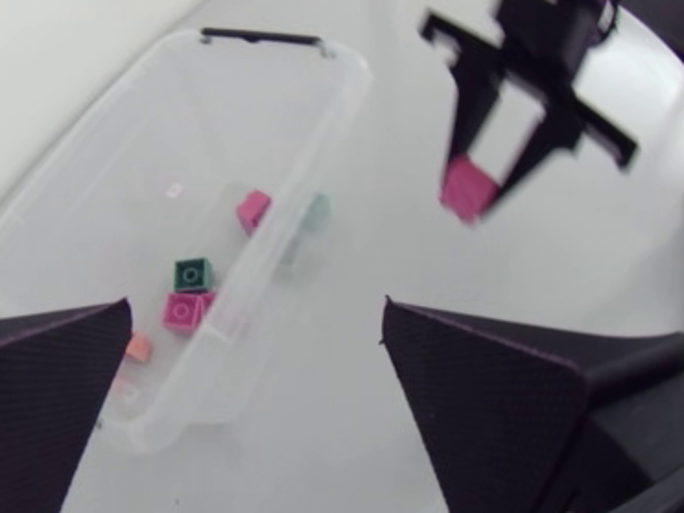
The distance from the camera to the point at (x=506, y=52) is 22 cm.
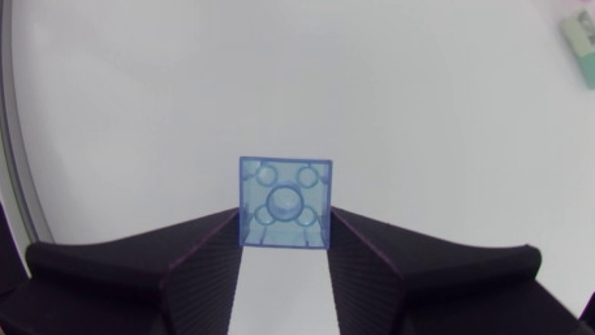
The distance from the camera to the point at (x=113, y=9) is 16 cm.
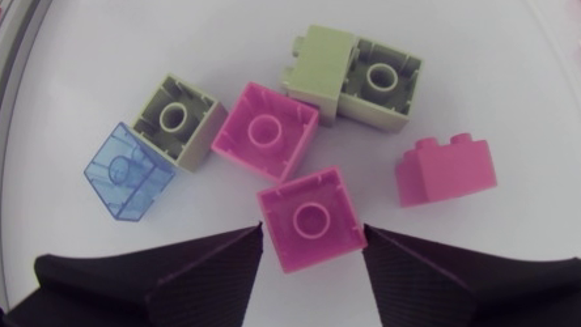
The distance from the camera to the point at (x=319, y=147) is 13 cm.
